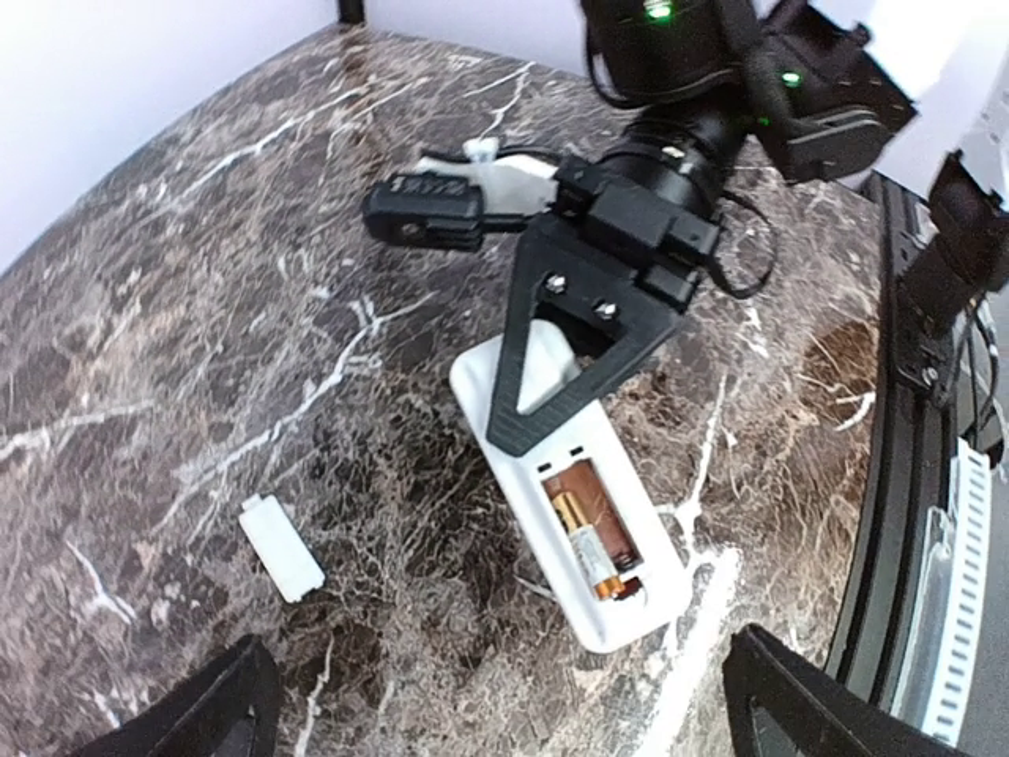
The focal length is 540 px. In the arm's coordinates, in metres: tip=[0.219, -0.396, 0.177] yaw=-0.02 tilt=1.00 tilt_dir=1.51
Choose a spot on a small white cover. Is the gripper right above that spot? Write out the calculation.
Small white cover: at (281, 546)
Going straight down, the gripper lands at: (482, 684)
Error right in the image ≈ -0.103 m
Error up in the image ≈ 0.065 m
Image right, in the arm's axes = (cos(yaw), sin(yaw)) = (cos(-0.02), sin(-0.02)) = (1.000, -0.020)
Image up, in the arm's axes = (-sin(yaw), cos(yaw)) = (0.020, 1.000)
Move = error right * image right + error up * image up = -0.103 * (1.000, -0.020) + 0.065 * (0.020, 1.000) = (-0.102, 0.067) m
New position = tip + move = (0.219, -0.396) + (-0.102, 0.067) = (0.117, -0.329) m
Length of the move = sqrt((-0.102)^2 + 0.067^2) = 0.122 m
Lined up (within 0.02 m)? 0.122 >= 0.02, so no
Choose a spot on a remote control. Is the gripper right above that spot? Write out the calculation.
Remote control: at (615, 623)
Going straight down, the gripper lands at: (482, 684)
Error right in the image ≈ 0.048 m
Error up in the image ≈ 0.019 m
Image right, in the arm's axes = (cos(yaw), sin(yaw)) = (cos(-0.02), sin(-0.02)) = (1.000, -0.020)
Image up, in the arm's axes = (-sin(yaw), cos(yaw)) = (0.020, 1.000)
Move = error right * image right + error up * image up = 0.048 * (1.000, -0.020) + 0.019 * (0.020, 1.000) = (0.048, 0.018) m
New position = tip + move = (0.219, -0.396) + (0.048, 0.018) = (0.267, -0.378) m
Length of the move = sqrt(0.048^2 + 0.018^2) = 0.051 m
Lined up (within 0.02 m)? 0.051 >= 0.02, so no
